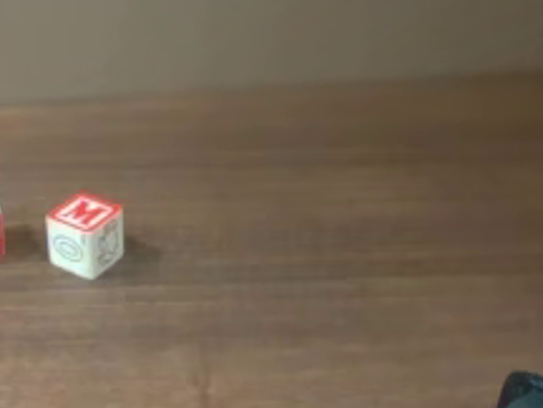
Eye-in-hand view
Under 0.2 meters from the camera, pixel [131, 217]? No.
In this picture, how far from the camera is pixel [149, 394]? 0.358 meters.
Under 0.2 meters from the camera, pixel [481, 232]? No.
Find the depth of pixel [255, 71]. 0.642 meters.
